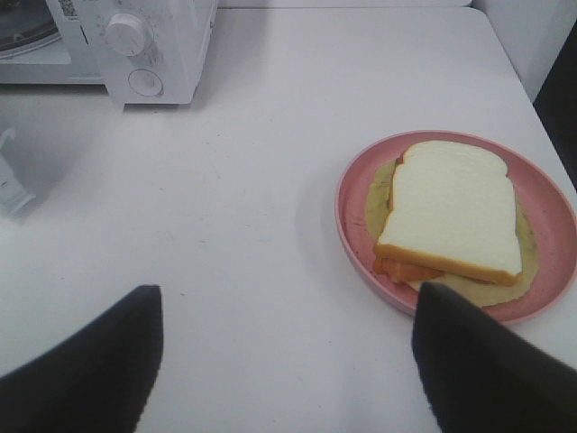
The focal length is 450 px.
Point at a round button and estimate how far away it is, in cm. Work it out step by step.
Position in the image: (127, 33)
Edge pixels: (115, 51), (140, 18)
Apparent size = √((140 − 115)² + (51 − 18)²) = 41 px
True size ≈ 4.0 cm
Distance from the camera = focal length × true size ÷ apparent size = 450 × 4.0 ÷ 41 = 43.9 cm
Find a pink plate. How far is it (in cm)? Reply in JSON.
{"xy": [552, 216], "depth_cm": 41.3}
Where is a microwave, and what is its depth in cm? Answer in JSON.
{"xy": [141, 49], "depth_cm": 44.7}
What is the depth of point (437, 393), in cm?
10.7
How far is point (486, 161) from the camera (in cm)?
40.7
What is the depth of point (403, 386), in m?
0.34
